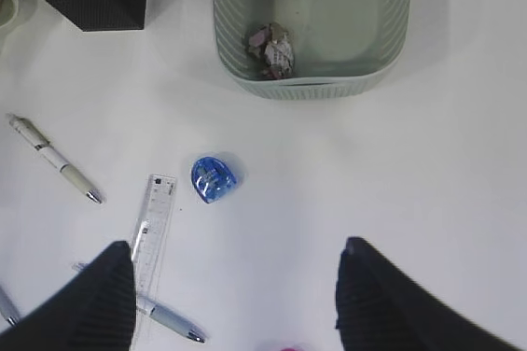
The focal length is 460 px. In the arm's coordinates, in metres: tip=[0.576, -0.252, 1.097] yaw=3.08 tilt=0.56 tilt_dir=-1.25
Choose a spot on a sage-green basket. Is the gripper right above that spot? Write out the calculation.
Sage-green basket: at (343, 6)
Spot straight below the gripper: (302, 211)
Gap right in the image ≈ 0.042 m
Gap up in the image ≈ 0.197 m
Image right, in the arm's axes = (cos(yaw), sin(yaw)) = (cos(3.08), sin(3.08)) = (-0.998, 0.062)
Image up, in the arm's axes = (-sin(yaw), cos(yaw)) = (-0.062, -0.998)
Move = gap right · image right + gap up · image up = 0.042 · (-0.998, 0.062) + 0.197 · (-0.062, -0.998) = (-0.054, -0.194) m
Target = tip + move = (0.576, -0.252) + (-0.054, -0.194) = (0.522, -0.446) m
Length of the move = √((-0.054)² + (-0.194)²) = 0.201 m
Lined up (within 0.02 m)? 0.201 ≥ 0.02, so no
